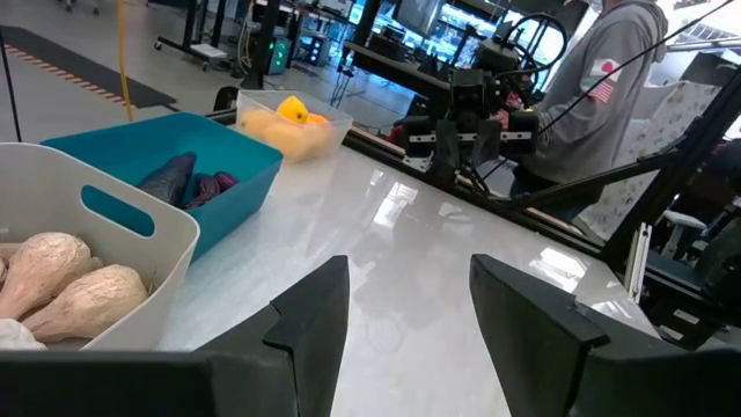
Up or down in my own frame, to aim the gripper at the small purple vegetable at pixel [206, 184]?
down
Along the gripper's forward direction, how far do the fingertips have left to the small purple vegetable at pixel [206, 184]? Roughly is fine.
~28 cm
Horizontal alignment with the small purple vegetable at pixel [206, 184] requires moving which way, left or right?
left
